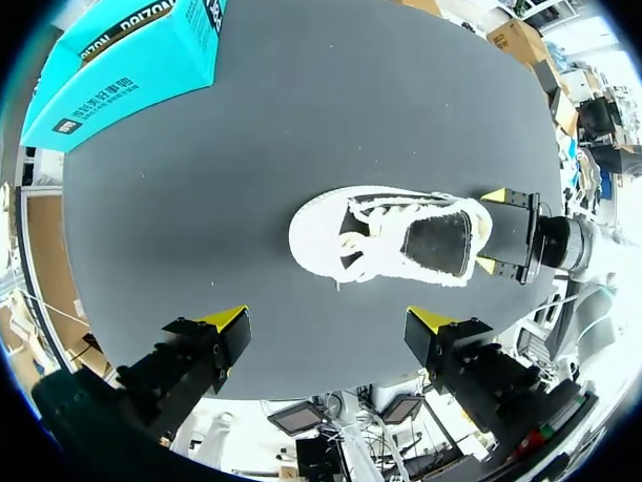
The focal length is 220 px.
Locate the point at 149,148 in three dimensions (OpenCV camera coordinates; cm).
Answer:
(-23.1, -11.9, 21.2)

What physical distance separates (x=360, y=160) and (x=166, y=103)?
279 millimetres

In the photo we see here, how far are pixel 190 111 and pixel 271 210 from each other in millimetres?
174

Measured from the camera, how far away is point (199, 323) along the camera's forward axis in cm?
7.7

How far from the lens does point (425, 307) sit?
0.987 feet

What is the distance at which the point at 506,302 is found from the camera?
0.337 m

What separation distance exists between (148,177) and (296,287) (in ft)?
0.808

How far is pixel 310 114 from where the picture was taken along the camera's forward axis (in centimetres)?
23.4

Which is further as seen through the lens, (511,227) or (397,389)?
(397,389)

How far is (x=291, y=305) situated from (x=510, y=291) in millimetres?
439

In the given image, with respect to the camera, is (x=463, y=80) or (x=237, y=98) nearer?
(x=237, y=98)

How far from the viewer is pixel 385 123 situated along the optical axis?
24.6cm

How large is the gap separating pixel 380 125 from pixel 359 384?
1.303ft

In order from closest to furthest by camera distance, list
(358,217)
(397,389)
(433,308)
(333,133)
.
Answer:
1. (358,217)
2. (333,133)
3. (433,308)
4. (397,389)

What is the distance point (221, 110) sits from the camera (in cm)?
21.8

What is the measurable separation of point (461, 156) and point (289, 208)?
26.2 centimetres

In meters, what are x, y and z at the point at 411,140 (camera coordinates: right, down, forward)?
(0.118, -0.132, 0.253)

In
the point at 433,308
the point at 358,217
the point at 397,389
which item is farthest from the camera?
the point at 397,389

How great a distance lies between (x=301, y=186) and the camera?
0.814ft

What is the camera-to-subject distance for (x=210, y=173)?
23.2 centimetres

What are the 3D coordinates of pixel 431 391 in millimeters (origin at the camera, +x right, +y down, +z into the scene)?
(910, 1286, 1385)

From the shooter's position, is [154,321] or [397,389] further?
[397,389]

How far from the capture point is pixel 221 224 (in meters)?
0.244
